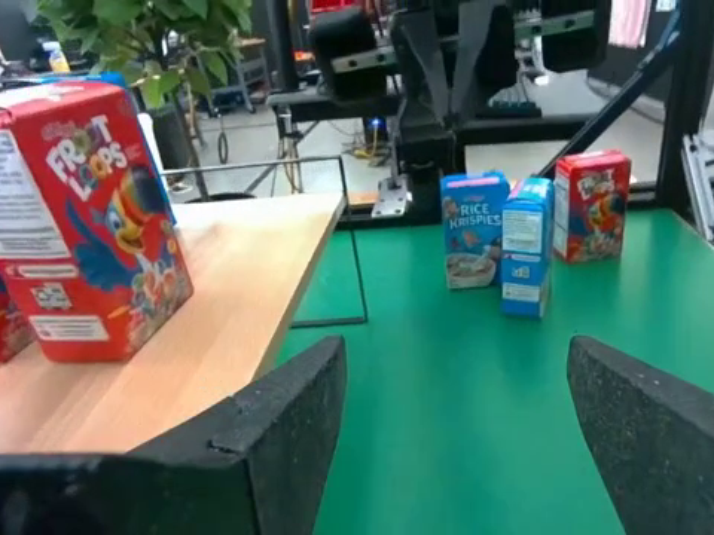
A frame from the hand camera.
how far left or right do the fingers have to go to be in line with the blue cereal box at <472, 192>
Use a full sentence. I need to move sideways to line up with the blue cereal box at <472, 192>, and the move is 0.048m right.
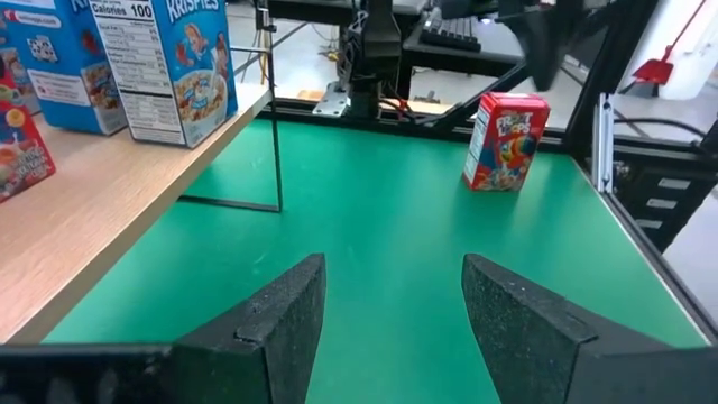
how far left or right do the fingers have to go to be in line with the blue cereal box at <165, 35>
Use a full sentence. I need to move sideways to line up with the blue cereal box at <165, 35>, and the move is 0.116m left.
